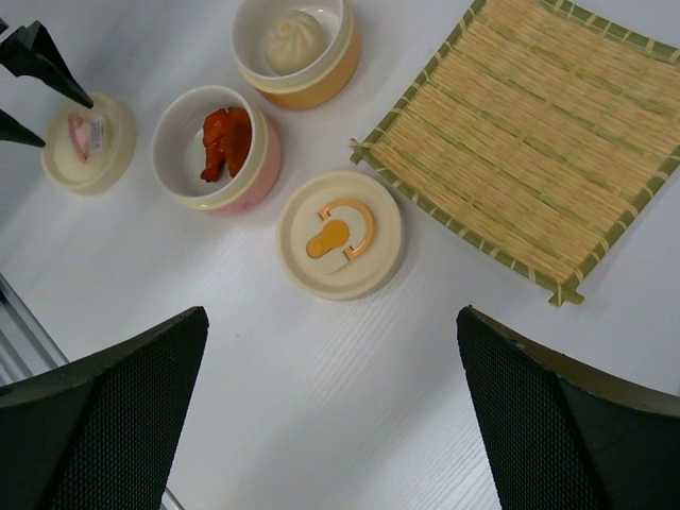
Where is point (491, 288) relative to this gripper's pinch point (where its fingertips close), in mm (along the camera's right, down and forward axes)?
(128, 4, 191)

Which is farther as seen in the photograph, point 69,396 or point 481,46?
point 481,46

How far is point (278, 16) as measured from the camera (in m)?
0.40

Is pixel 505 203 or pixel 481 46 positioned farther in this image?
pixel 481 46

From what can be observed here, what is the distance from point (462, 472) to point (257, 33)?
1.403 ft

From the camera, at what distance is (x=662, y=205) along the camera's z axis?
0.32 metres

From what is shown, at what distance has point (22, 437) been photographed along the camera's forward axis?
0.203ft

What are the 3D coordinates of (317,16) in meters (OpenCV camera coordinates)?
(-0.021, -0.229, 0.392)

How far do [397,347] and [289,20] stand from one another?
30.4 centimetres

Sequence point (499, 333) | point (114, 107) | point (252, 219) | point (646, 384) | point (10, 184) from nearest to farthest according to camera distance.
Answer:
point (499, 333)
point (646, 384)
point (252, 219)
point (114, 107)
point (10, 184)

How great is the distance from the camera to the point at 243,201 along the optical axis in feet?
1.25

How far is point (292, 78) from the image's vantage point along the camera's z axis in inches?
14.04

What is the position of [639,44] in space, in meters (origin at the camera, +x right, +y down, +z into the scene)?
(0.239, -0.172, 0.330)

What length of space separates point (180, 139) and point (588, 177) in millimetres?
365

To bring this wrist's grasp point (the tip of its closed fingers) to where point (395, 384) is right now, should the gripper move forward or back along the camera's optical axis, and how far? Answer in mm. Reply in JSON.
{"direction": "forward", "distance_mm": 201}

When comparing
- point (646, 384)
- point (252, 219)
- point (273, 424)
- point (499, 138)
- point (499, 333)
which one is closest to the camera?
point (499, 333)

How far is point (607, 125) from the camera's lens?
328 mm

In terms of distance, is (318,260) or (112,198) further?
(112,198)

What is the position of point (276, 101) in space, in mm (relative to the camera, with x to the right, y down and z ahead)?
(-60, -149, 394)

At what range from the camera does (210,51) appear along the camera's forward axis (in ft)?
1.48

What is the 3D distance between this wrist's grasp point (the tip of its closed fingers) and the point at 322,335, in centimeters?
23.0

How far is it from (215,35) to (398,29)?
20.4cm

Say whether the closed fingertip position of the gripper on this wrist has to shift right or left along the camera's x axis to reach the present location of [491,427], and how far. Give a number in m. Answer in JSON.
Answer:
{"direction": "right", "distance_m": 0.047}

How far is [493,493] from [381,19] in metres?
0.43

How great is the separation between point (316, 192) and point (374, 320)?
0.13 metres

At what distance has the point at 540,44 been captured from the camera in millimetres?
350

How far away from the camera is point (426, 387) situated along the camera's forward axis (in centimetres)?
34.3
